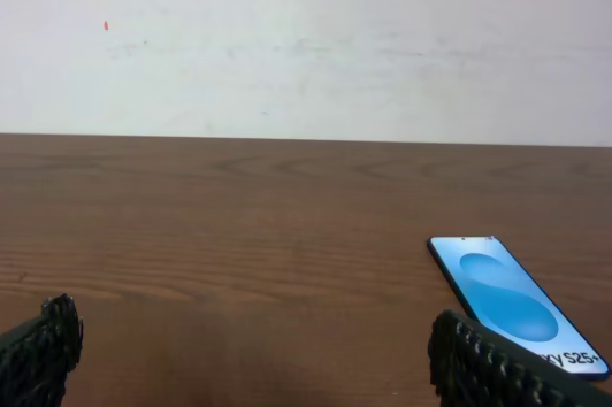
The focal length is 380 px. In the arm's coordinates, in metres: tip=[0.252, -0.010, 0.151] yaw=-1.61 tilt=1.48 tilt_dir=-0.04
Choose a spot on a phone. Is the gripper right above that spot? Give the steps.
Phone: pixel (504, 301)
Spot straight below the gripper: below the image
Offset right in the image ~ 0.218 m
Offset up in the image ~ 0.161 m
Image right, in the arm's axes = (cos(yaw), sin(yaw)) = (cos(-1.61), sin(-1.61)) = (-0.039, -0.999)
Image up, in the arm's axes = (-sin(yaw), cos(yaw)) = (0.999, -0.039)
Move = offset right * image right + offset up * image up = 0.218 * (-0.039, -0.999) + 0.161 * (0.999, -0.039) = (0.152, -0.224) m
Target = tip + move = (0.252, -0.010) + (0.152, -0.224) = (0.404, -0.234) m
Distance to move = sqrt(0.152**2 + (-0.224)**2) = 0.271 m
Lined up (within 0.02 m)? 0.271 >= 0.02, so no
